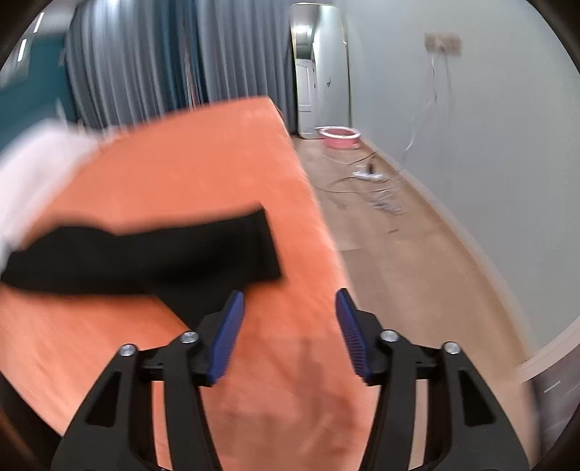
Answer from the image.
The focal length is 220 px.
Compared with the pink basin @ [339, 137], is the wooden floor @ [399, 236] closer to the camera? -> Yes
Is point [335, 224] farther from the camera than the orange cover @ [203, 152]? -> Yes
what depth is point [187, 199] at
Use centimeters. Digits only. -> 37.0
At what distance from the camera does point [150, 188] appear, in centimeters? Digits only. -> 43.9
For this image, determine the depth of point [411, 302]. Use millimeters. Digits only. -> 690
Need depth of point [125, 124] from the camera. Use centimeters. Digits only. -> 163.5
